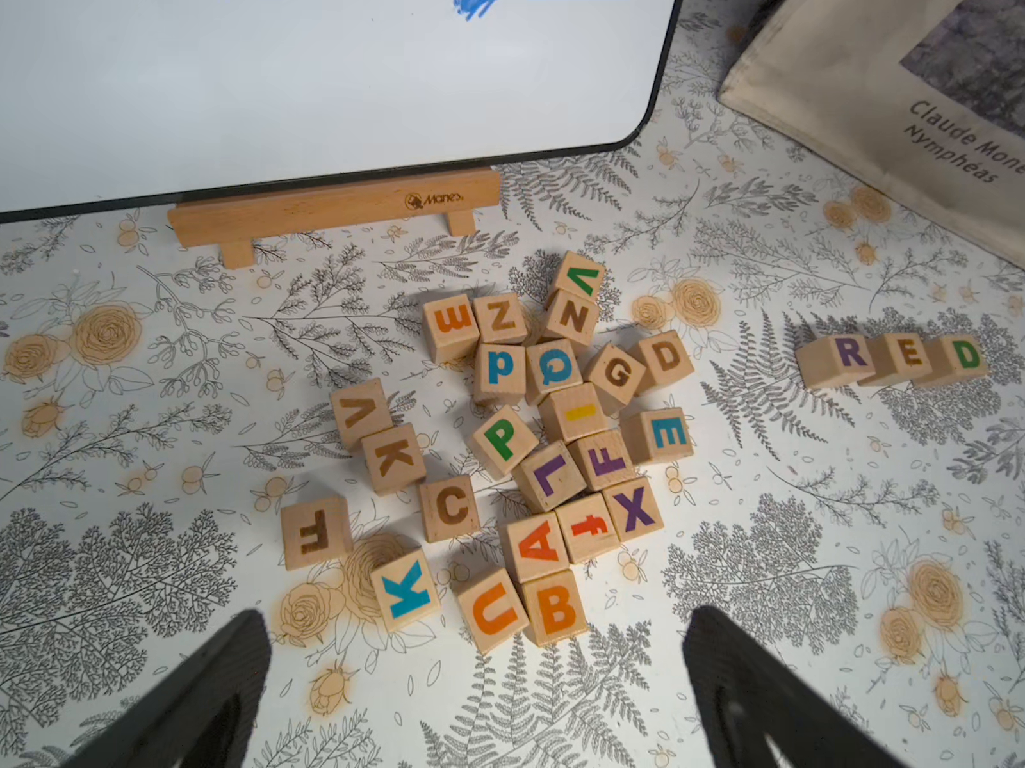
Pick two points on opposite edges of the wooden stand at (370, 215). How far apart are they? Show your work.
Physical size: about 19.2 cm
Edge pixels: (178, 239), (499, 199)
Size in the image = sqrt((499 - 178)^2 + (239 - 199)^2) = 323 px
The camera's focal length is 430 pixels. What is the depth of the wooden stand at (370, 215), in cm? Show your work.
Depth = focal length * physical size / size in the image = 430 * 19.2 / 323 = 25.6 cm
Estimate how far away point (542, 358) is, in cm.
27.3
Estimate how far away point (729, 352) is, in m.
0.33
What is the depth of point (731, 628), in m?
0.08
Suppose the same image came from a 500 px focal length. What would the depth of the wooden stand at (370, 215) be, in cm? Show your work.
Depth = focal length * physical size / size in the image = 500 * 19.2 / 323 = 29.7 cm
